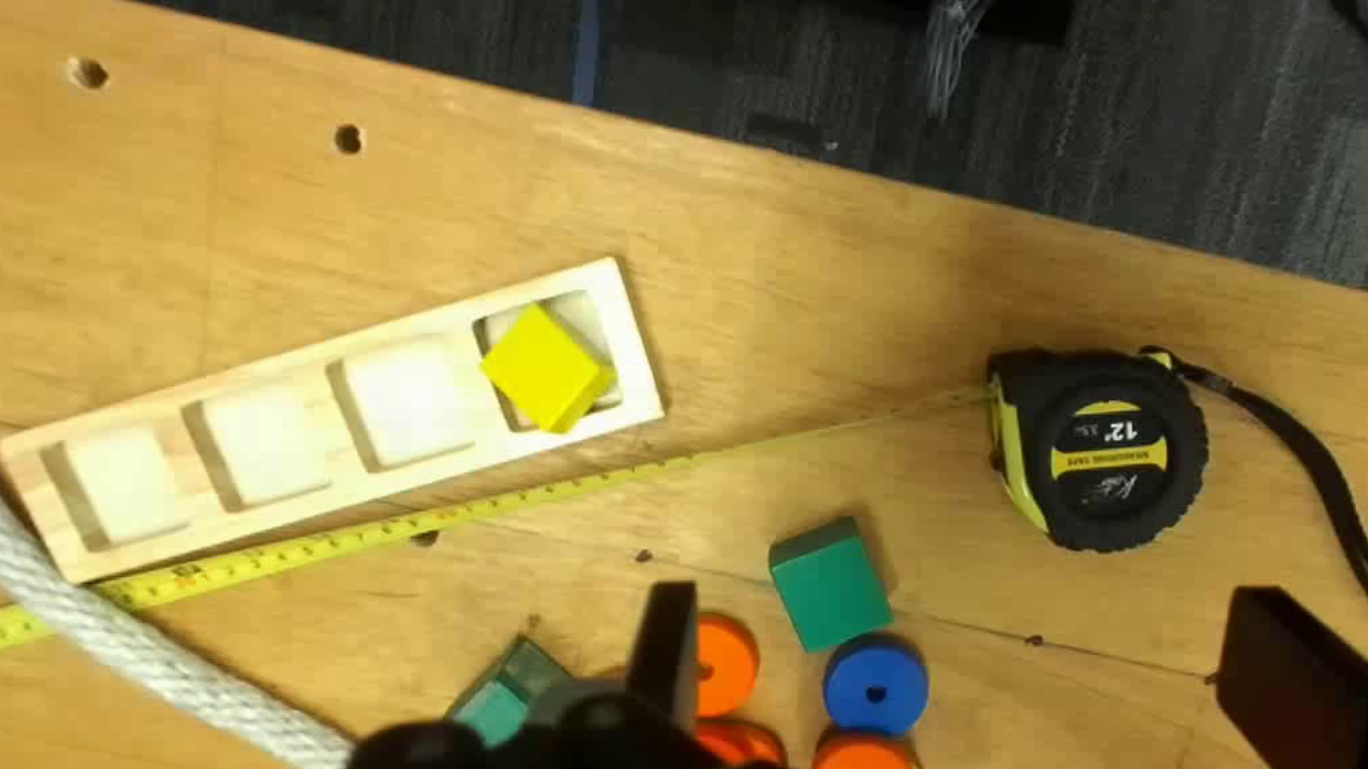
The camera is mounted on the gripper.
### If a sideways scanning beam hits the square yellow block at (545, 373) after the tape measure at (1101, 444), is it travelling toward the right or left?
[A] right
[B] left
[B] left

### With zero at the image's left edge, would a horizontal ruler reading at the square yellow block at (545, 373) exceed one at the tape measure at (1101, 444)?
[A] no
[B] yes
[A] no

### Moving sideways, through which edge could the wooden board at (367, 414) leave the frame only after the longer trip: right or left?
[A] right
[B] left
[A] right

